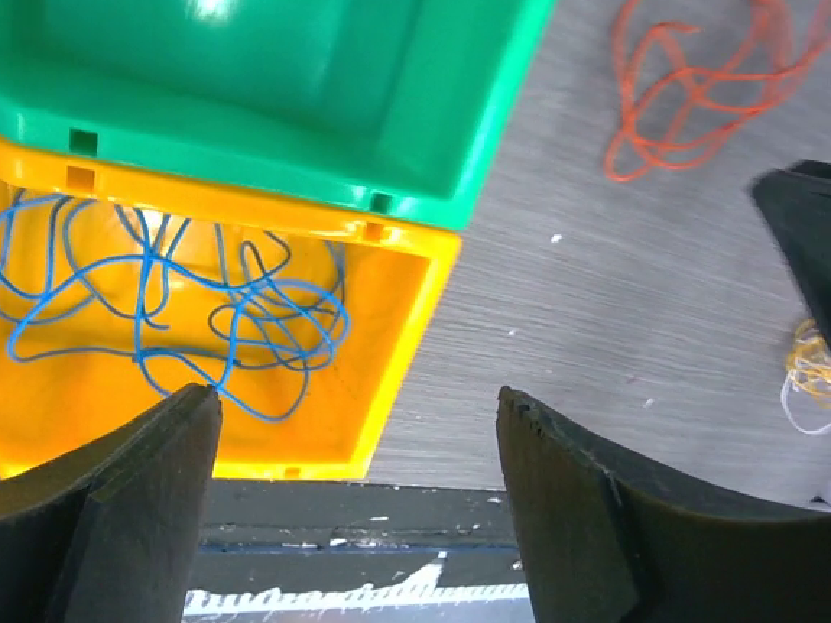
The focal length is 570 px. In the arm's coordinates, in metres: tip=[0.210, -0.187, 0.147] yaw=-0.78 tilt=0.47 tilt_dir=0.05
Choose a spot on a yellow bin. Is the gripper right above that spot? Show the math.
Yellow bin: pixel (19, 414)
Going straight down, the gripper lands at: (264, 228)
Offset right in the image ≈ -0.107 m
Offset up in the image ≈ -0.045 m
Image right, in the arm's axes = (cos(yaw), sin(yaw)) = (cos(-0.78), sin(-0.78)) = (0.711, -0.703)
Image up, in the arm's axes = (-sin(yaw), cos(yaw)) = (0.703, 0.711)
Move = offset right · image right + offset up · image up = -0.107 · (0.711, -0.703) + (-0.045) · (0.703, 0.711) = (-0.108, 0.043) m
Target = tip + move = (0.210, -0.187) + (-0.108, 0.043) = (0.102, -0.144) m
Distance to move = √((-0.108)² + 0.043²) = 0.116 m
Lined up (within 0.02 m)? 0.116 ≥ 0.02, so no
